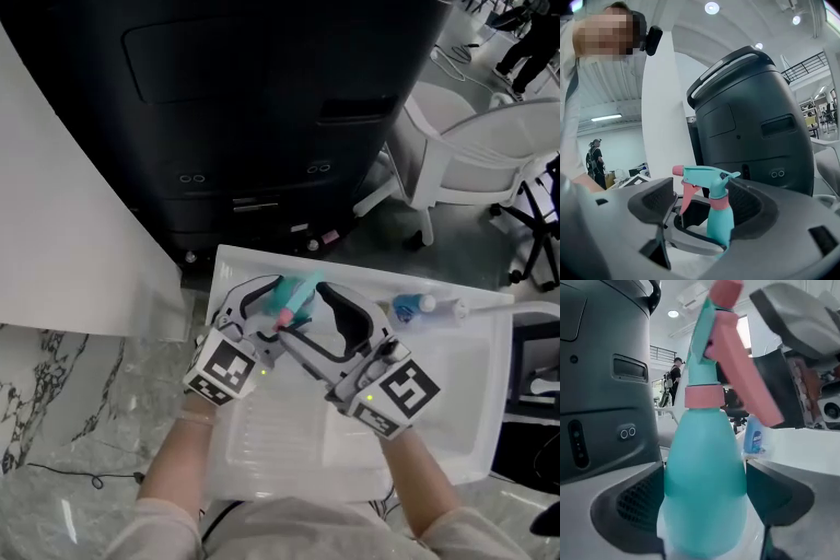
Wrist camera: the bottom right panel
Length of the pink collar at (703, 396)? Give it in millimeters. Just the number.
26

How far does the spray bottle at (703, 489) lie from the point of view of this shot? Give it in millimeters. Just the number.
66

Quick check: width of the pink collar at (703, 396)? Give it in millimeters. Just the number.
15

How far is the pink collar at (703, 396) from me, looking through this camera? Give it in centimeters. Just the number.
8

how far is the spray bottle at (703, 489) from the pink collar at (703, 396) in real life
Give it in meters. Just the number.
0.06

